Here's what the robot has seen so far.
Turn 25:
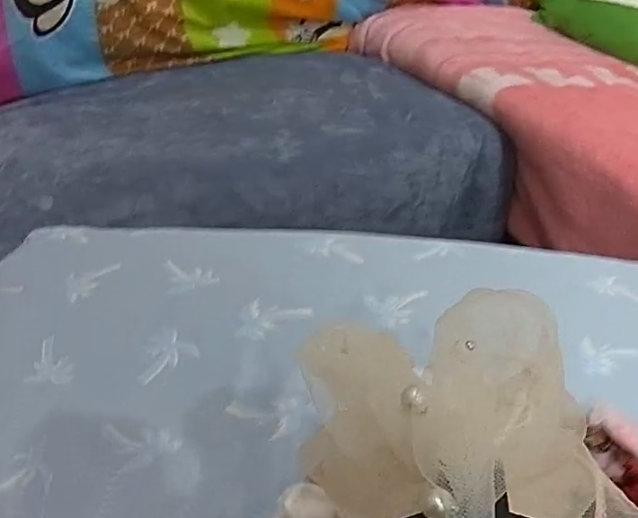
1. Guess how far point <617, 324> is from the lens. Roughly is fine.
40 centimetres
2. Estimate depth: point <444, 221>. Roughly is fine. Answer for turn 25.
76 centimetres
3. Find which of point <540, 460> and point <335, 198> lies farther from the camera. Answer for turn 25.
Point <335, 198>
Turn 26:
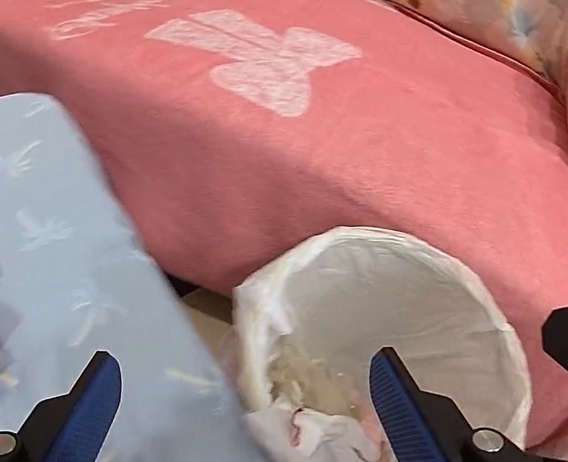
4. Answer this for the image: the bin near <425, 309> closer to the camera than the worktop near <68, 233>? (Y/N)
N
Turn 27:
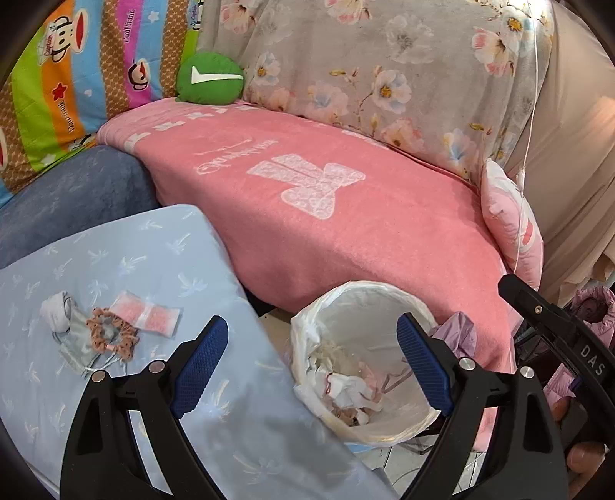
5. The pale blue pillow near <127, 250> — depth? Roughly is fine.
31 centimetres
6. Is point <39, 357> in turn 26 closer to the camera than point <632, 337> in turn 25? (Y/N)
Y
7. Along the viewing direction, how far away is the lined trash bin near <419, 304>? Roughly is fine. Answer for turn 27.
36 centimetres
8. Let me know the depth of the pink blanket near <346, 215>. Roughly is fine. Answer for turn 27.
45 centimetres
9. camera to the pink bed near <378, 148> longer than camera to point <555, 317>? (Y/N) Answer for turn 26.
Y
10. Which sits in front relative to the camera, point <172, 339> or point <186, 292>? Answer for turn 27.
Point <172, 339>
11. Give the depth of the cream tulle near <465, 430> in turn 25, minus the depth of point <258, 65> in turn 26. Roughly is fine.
-35 centimetres
